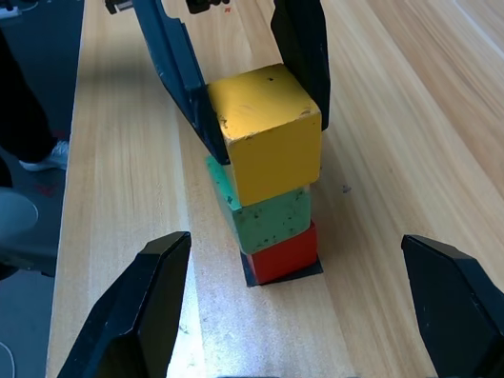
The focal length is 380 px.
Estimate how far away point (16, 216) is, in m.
0.422
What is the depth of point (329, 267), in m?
0.242
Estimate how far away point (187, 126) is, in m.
0.321
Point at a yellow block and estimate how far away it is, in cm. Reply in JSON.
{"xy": [264, 123], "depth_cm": 15.3}
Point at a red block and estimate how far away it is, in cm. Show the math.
Pixel: (284, 254)
Opposite edges: (252, 273), (316, 240)
Size in pixels = √((316 - 252)² + (273 - 240)²) = 72 px
Actual size ≈ 4.3 cm
Distance from the camera = focal length × actual size / size in pixels = 380 × 4.3 / 72 = 22.7 cm
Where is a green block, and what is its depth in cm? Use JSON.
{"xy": [268, 211], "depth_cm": 18.6}
